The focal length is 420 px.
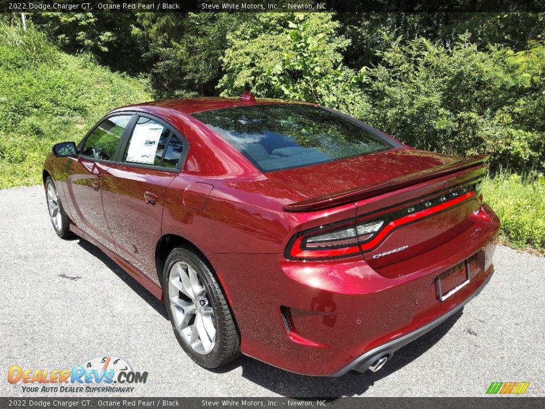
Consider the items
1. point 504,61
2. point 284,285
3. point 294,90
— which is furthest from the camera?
point 294,90

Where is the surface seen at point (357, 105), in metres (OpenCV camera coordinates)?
(1.69, -1.96, 8.32)

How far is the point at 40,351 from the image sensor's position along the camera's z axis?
2771mm

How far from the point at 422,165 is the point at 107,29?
24162mm

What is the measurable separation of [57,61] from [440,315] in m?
21.0

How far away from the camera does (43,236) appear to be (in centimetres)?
509

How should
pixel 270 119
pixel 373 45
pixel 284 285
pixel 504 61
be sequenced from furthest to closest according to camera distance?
pixel 373 45 > pixel 504 61 > pixel 270 119 > pixel 284 285

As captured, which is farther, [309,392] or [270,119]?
[270,119]

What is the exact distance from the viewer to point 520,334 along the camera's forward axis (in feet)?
9.15

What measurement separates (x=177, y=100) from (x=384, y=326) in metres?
2.51

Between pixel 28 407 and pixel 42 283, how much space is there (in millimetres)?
1702

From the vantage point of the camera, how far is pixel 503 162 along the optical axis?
6887 mm

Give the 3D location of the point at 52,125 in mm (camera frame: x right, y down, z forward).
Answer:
(-7060, -2523, 13430)

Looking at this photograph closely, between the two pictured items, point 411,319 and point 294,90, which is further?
point 294,90

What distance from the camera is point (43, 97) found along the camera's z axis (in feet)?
48.8

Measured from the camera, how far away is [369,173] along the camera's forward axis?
2357 millimetres

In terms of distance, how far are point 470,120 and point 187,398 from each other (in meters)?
6.11

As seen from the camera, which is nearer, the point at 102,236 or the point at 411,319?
the point at 411,319

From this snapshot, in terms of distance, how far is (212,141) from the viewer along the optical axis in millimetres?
2590

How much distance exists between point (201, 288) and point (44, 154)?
33.6 ft

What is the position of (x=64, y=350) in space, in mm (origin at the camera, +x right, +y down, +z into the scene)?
(-1387, 971, 2789)

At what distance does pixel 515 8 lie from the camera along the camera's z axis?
556 inches

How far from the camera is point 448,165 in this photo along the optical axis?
2340 mm
